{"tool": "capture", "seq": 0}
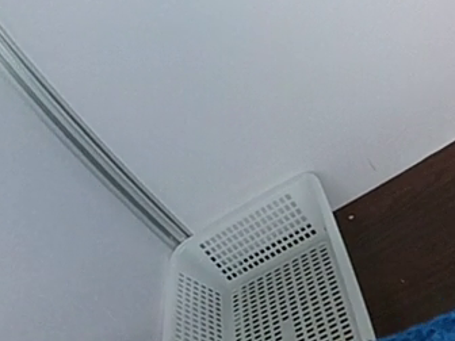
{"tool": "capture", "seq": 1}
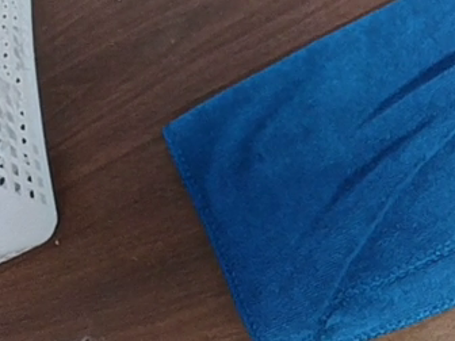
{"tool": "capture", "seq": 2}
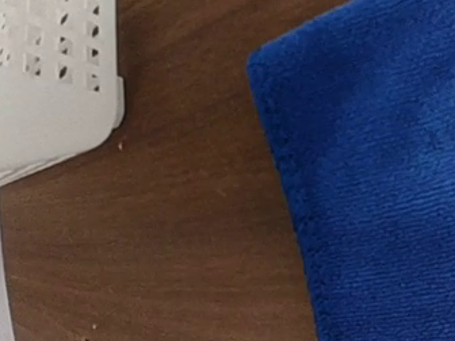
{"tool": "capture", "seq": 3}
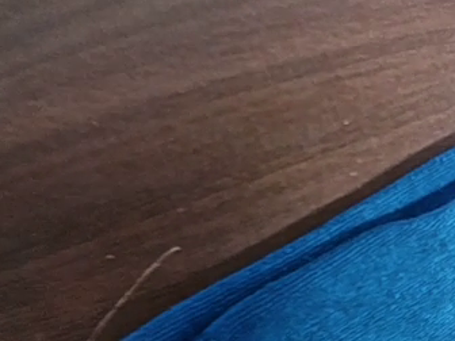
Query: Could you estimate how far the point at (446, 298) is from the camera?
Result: 140 mm.
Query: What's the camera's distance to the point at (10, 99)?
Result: 141 mm.
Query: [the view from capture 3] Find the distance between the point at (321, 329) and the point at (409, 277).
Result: 35 mm.
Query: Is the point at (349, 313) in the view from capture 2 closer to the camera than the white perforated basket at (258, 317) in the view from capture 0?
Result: Yes.
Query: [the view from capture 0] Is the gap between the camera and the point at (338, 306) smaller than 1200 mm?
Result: Yes.
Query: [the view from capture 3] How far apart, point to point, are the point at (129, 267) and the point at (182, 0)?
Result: 98 mm.
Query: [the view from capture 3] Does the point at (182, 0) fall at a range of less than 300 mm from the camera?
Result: Yes.
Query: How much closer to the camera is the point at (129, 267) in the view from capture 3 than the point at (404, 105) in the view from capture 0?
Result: 473 mm.
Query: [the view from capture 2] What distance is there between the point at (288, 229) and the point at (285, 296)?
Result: 21 mm.
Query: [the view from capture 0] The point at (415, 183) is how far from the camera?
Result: 635 mm.
